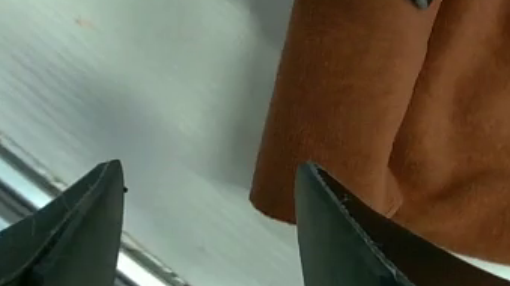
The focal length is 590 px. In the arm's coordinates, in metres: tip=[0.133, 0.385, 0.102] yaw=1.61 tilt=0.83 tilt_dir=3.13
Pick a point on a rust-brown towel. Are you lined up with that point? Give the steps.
Rust-brown towel: at (483, 116)
Where the gripper would land if lowered straight down: (198, 140)
Gap right in the picture ~ 0.114 m
Gap up in the picture ~ 0.011 m
Picture right, in the arm's axes = (cos(yaw), sin(yaw)) = (cos(1.61), sin(1.61)) = (-0.039, 0.999)
Picture up, in the arm's axes = (-sin(yaw), cos(yaw)) = (-0.999, -0.039)
Move = gap right * picture right + gap up * picture up = 0.114 * (-0.039, 0.999) + 0.011 * (-0.999, -0.039) = (-0.015, 0.113) m
Target = tip + move = (0.133, 0.385) + (-0.015, 0.113) = (0.118, 0.498) m
Distance to move = sqrt((-0.015)**2 + 0.113**2) = 0.114 m
Lined up (within 0.02 m)? 0.114 >= 0.02, so no
